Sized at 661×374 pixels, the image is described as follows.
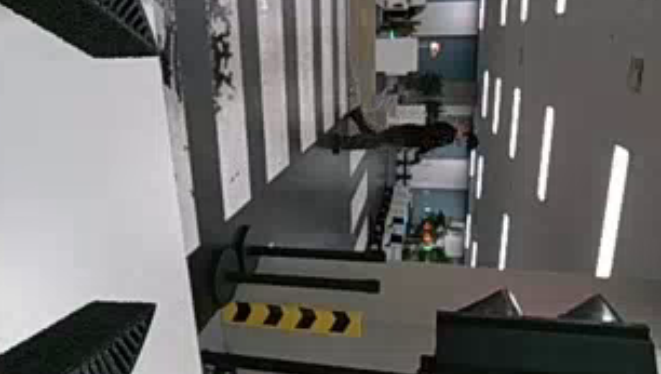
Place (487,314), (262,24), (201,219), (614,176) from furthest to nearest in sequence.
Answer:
(614,176), (262,24), (201,219), (487,314)

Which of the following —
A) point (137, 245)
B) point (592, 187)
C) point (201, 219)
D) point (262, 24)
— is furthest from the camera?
point (592, 187)

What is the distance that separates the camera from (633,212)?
11.884 ft

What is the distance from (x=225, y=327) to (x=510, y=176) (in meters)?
7.108

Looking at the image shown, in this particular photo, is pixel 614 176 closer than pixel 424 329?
No

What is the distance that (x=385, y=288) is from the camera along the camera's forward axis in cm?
288.8

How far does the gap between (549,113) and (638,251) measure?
302.7 centimetres

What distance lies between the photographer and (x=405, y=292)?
9.280 ft

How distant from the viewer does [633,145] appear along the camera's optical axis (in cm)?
366.4

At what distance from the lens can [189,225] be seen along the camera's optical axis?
2.263 metres

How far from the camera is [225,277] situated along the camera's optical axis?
260.5 cm

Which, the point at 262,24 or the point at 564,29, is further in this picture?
the point at 564,29

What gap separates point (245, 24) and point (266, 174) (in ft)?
3.423

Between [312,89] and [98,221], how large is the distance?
13.481 ft

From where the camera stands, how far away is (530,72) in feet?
24.216

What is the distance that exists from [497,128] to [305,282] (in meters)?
8.739

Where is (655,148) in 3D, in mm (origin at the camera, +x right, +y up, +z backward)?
(2295, 275, -3310)

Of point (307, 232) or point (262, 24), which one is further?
point (307, 232)

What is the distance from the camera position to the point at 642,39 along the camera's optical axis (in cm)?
355.9

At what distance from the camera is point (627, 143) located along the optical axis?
3780 mm

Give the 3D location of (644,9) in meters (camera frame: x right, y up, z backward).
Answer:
(2.395, 1.353, -3.551)

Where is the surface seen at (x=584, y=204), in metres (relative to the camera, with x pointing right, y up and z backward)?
(2.557, -0.175, -4.740)

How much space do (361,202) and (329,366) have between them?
6677 millimetres
